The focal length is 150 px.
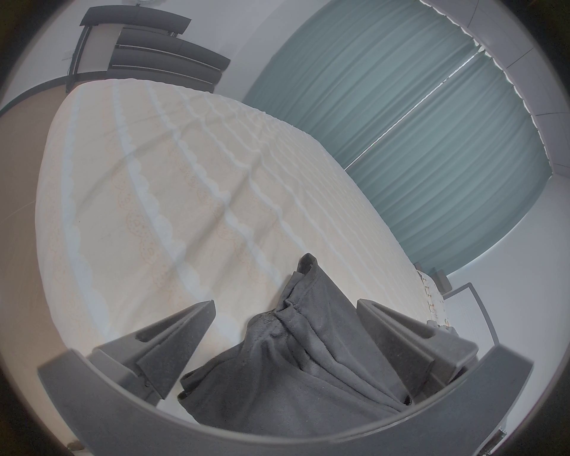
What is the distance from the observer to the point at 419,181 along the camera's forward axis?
1197 millimetres

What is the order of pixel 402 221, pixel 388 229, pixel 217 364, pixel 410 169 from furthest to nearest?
pixel 402 221 → pixel 410 169 → pixel 388 229 → pixel 217 364

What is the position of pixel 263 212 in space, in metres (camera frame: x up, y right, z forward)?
(0.022, -0.029, 0.217)

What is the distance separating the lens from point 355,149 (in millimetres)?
1391

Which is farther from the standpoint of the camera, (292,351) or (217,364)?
(292,351)

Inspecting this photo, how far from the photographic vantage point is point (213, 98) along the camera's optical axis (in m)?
0.332

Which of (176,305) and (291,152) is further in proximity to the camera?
(291,152)

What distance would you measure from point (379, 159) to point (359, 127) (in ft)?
1.236

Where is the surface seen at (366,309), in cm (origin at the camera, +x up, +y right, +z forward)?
(-4.9, 4.9, 7.9)

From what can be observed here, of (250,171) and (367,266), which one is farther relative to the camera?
(367,266)

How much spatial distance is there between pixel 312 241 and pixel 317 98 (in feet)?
6.090

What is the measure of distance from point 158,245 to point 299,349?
15.9 centimetres

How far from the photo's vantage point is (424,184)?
46.59 inches

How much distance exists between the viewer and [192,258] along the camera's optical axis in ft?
0.400

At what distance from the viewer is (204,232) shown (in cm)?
14.2

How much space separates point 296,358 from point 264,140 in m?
0.451

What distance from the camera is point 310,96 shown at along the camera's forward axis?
1.388 meters

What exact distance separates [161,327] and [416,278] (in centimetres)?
135.9

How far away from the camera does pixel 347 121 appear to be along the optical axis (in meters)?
1.325

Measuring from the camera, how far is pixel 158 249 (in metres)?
0.105

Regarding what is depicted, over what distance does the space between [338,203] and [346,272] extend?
26.5 centimetres

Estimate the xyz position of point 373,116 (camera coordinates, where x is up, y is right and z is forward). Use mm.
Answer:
(1111, 887, 1191)

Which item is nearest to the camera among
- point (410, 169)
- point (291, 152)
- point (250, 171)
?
point (250, 171)
